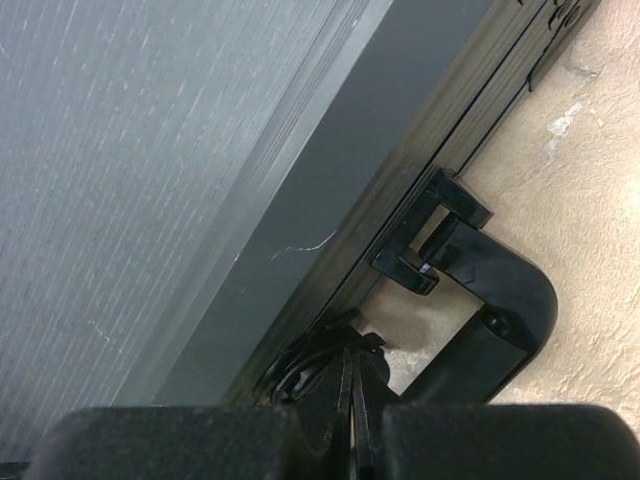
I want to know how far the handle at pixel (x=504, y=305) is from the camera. 14.2 centimetres.
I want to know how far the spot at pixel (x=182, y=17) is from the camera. 9.8 centimetres.
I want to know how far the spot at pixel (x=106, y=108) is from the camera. 11.2 centimetres.
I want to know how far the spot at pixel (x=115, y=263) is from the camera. 11.6 centimetres.
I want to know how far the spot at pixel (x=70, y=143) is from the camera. 11.9 centimetres.
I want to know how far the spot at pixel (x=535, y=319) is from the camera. 14.4 centimetres.
